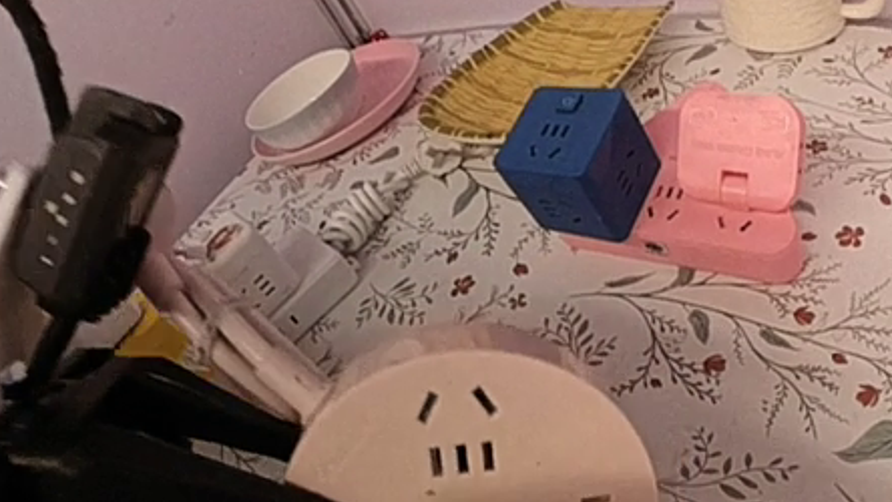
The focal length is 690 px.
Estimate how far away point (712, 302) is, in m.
0.333
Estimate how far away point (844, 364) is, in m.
0.275
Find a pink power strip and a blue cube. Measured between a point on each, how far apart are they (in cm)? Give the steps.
Pink power strip: pixel (716, 215), depth ≈ 32.3 cm
Blue cube: pixel (577, 157), depth ≈ 31.5 cm
Gap in the image plane ≈ 7.9 cm
Depth gap = 32.3 - 31.5 = 0.8 cm
Straight-line distance = √(gap in the image plane² + depth gap²) = √(7.9² + 0.8²) = 7.9 cm
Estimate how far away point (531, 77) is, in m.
0.534
